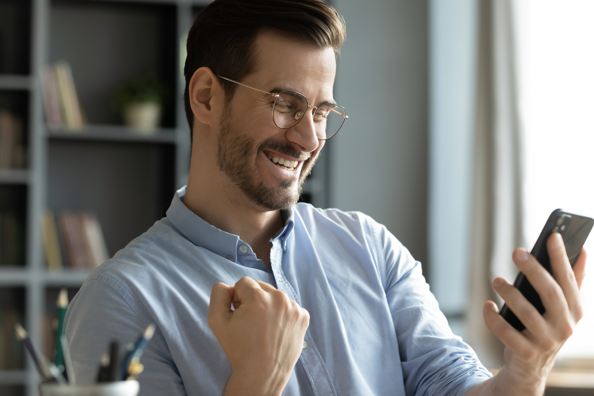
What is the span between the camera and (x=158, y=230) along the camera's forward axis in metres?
1.34

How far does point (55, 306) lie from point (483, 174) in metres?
2.26

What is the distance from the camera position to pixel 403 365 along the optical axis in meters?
1.33

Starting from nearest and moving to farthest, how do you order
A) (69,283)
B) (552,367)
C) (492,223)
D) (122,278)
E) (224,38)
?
(122,278) < (224,38) < (552,367) < (492,223) < (69,283)

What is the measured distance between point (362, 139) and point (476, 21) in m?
0.75

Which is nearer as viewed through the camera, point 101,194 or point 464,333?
point 464,333

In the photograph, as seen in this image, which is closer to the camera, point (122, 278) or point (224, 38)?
point (122, 278)

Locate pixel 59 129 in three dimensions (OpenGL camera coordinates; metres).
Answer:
(-1.14, 0.33, -3.32)

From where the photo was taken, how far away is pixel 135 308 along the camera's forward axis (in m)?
1.15

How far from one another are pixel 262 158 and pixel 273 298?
0.40 m

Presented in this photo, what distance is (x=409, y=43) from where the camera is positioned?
3.40m

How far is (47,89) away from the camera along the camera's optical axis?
329 cm

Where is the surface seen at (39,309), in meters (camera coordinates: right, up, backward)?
(-1.23, -0.53, -3.30)

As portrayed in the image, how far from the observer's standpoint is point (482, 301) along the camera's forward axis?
287cm

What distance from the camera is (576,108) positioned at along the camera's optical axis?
2538mm

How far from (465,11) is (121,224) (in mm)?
2025

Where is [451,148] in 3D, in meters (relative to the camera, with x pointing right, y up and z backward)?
(0.75, 0.24, -3.37)

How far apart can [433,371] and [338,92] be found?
2168mm

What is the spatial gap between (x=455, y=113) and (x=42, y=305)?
224 centimetres

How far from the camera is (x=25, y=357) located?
336cm

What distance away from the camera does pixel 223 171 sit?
137cm

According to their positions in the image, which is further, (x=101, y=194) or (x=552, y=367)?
(x=101, y=194)

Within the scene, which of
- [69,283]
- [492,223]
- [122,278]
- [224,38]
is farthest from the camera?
[69,283]
